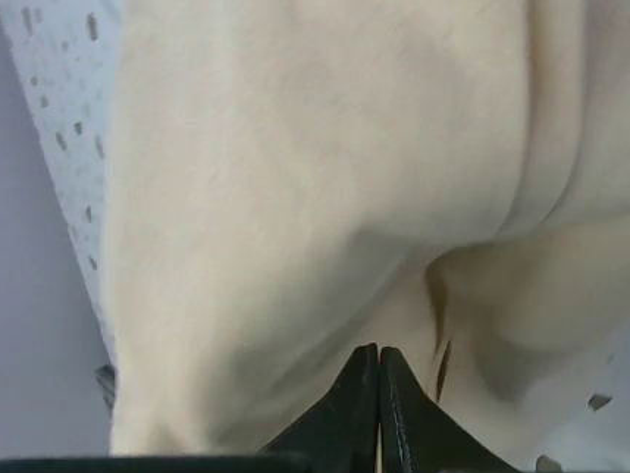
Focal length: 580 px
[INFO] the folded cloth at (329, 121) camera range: 0.134 metres
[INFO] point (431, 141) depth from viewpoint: 0.126 metres
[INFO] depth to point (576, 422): 0.200 metres
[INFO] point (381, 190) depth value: 0.128 metres
